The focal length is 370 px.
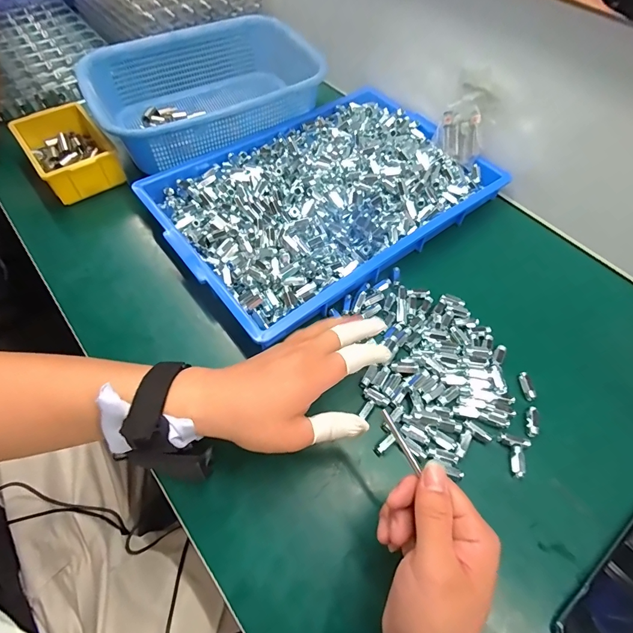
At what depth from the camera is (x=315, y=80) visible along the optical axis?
1.743 ft

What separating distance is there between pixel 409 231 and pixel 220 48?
19.24 inches

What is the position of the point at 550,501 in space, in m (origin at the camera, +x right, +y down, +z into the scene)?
(0.211, 0.166, 0.342)

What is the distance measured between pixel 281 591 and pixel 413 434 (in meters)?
0.172

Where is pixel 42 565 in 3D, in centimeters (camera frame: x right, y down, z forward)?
(-27.6, 25.1, 37.7)

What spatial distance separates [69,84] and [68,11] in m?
0.308

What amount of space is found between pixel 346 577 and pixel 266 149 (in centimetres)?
50.2

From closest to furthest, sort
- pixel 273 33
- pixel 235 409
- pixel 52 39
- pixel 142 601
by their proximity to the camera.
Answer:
pixel 235 409
pixel 142 601
pixel 273 33
pixel 52 39

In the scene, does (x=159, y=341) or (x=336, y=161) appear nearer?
(x=159, y=341)

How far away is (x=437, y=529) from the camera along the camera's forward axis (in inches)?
9.25

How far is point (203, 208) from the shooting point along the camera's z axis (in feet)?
1.532

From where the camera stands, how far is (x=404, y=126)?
571mm

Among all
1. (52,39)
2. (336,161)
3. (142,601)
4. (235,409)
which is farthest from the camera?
(52,39)

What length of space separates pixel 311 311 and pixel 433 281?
189 millimetres

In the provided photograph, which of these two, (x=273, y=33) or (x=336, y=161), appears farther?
(x=273, y=33)

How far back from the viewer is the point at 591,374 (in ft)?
1.409

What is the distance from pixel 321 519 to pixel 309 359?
14.4 centimetres

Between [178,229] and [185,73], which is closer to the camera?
[178,229]

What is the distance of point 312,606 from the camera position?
0.965 ft

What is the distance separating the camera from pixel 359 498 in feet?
1.111

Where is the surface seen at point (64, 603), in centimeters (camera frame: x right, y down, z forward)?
(-24.5, 27.9, 36.5)

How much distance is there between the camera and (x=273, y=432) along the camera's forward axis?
0.284 metres

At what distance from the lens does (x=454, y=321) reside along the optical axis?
0.432 metres
